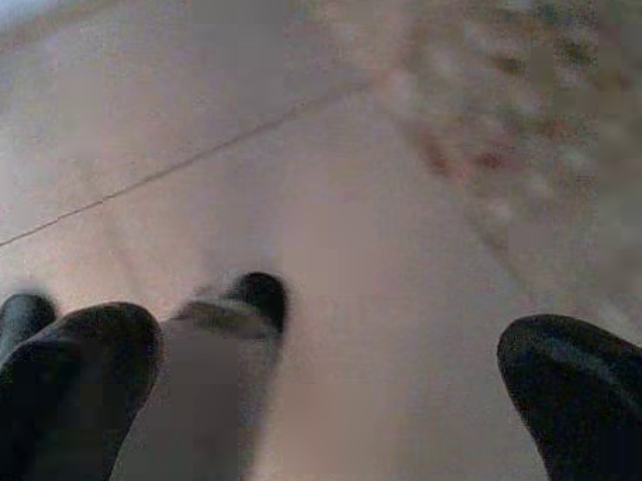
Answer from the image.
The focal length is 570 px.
How far is the surface at (72, 252) from me, looking through this camera in inches? Digits only. 25
Estimate the camera's range to the tiled floor at (327, 215). Use inches. Digits only. 25
For the log: distance between the tiled floor at (327, 215) and the surface at (359, 241) in inches? Digits only. 2
Could you check which is nearer to the camera, the surface at (606, 341) or the surface at (359, 241)? surface at (606, 341)
